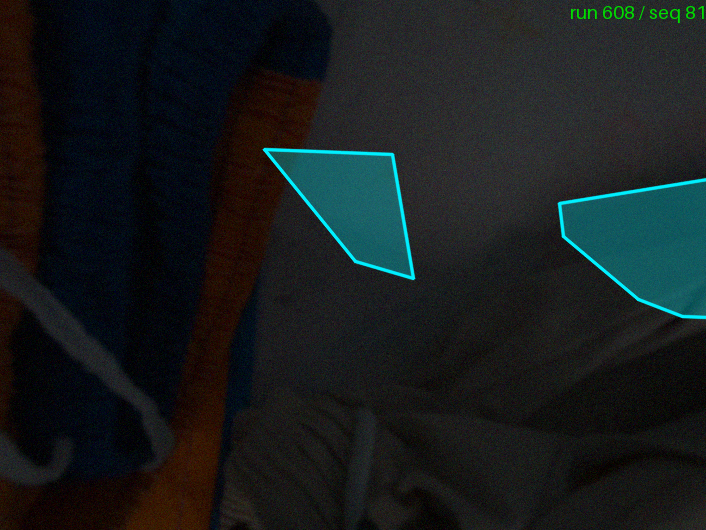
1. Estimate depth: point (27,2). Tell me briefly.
About 7.5cm.
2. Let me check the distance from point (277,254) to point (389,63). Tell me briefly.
8.0cm or so.
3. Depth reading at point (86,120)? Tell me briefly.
Roughly 8.4cm from the viewpoint.
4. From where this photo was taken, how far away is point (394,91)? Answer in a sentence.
It's 16.0cm away.
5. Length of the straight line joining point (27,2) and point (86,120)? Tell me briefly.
Roughly 2.1cm in a straight line.
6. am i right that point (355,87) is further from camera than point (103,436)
Yes
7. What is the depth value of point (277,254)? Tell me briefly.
Estimated at 14.5cm.
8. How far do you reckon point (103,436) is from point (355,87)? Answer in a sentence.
I'd say 13.6cm.
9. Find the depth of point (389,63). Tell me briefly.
Approximately 16.0cm.
